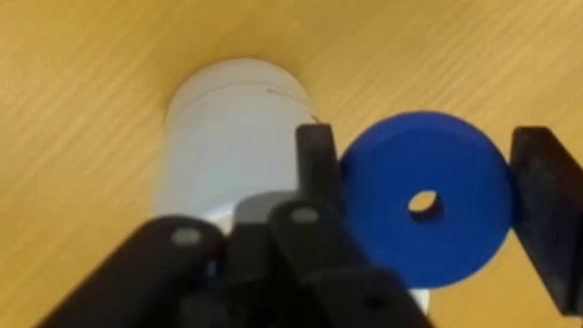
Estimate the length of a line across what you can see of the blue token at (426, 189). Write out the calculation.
Real size ≈ 3.7 cm
Edge pixels: (411, 112), (446, 286)
Size in the image = √((446 - 411)² + (286 - 112)²) = 177 px
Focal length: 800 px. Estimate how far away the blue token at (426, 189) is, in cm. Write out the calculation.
Depth = focal length · real size / size in the image = 800 · 3.7 / 177 = 16.7 cm
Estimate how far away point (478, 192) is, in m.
0.16
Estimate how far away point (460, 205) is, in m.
0.16
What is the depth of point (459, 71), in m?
0.33
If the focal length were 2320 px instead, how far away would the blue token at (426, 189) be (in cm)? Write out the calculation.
Depth = focal length · real size / size in the image = 2320 · 3.7 / 177 = 48.5 cm
